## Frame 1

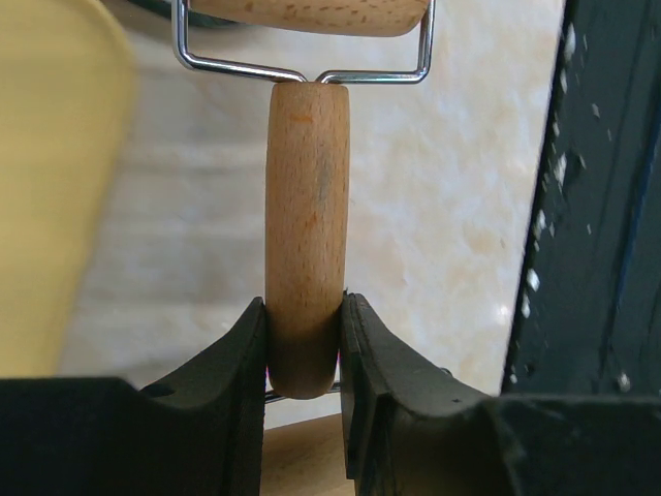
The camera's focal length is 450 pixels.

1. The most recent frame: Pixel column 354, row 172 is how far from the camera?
It's 221 millimetres away.
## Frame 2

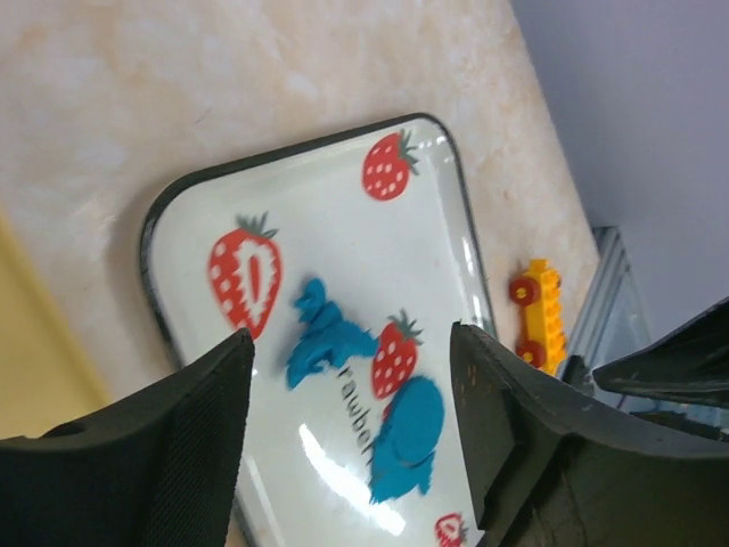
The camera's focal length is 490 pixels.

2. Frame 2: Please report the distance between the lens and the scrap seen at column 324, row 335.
It's about 299 millimetres away.
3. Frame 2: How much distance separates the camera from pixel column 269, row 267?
It's about 277 millimetres away.
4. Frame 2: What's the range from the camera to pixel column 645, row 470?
It's about 54 millimetres away.
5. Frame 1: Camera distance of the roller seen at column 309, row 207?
The depth is 119 millimetres.
